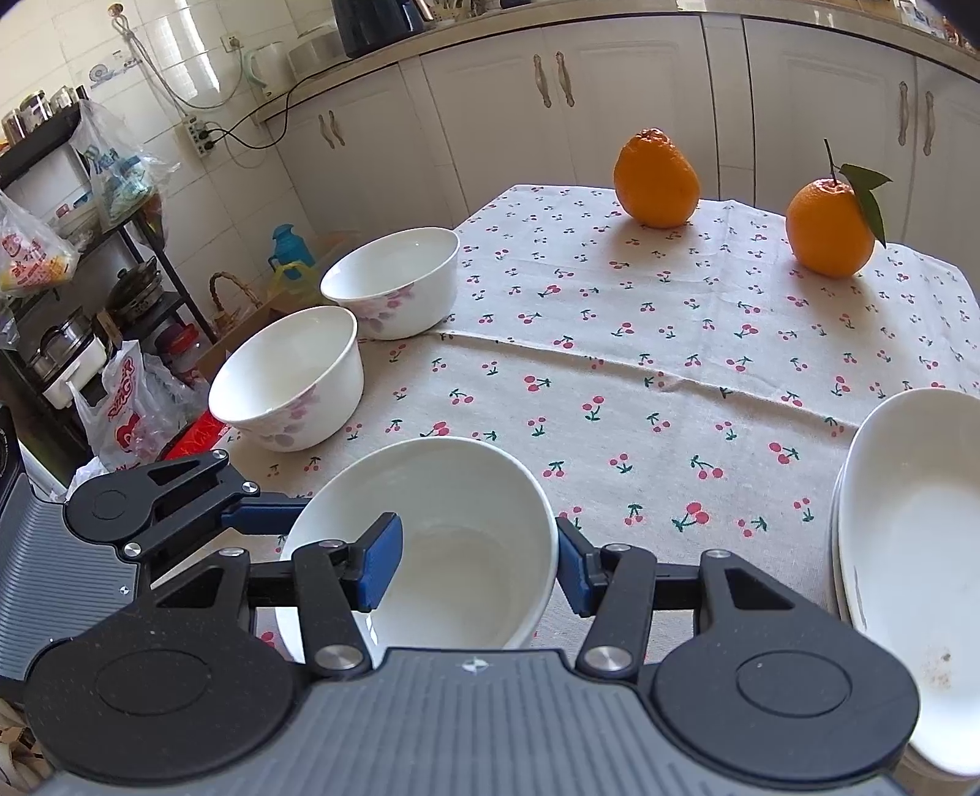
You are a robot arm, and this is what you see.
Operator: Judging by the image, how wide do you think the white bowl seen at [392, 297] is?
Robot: 8.2 centimeters
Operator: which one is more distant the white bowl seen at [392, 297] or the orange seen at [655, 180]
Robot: the orange
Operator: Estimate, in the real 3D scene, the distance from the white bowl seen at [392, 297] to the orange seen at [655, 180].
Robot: 24.8 centimeters
